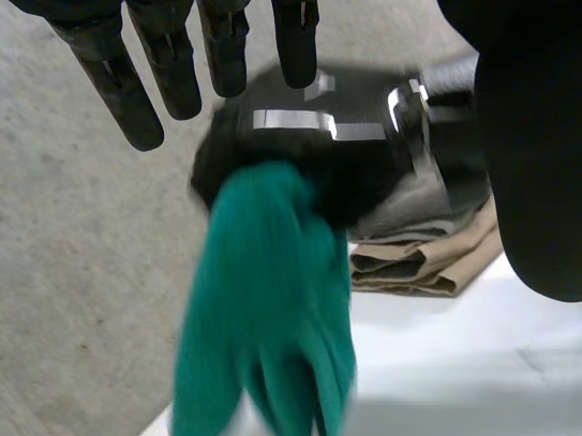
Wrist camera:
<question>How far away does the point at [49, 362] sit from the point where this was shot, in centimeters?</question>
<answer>Roughly 54.9 centimeters from the viewpoint.</answer>
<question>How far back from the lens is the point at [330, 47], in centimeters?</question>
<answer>Roughly 119.9 centimeters.</answer>
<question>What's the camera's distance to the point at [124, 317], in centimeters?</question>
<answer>Roughly 62.9 centimeters from the viewpoint.</answer>
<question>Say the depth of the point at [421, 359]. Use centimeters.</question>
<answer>It's about 43.0 centimeters away.</answer>
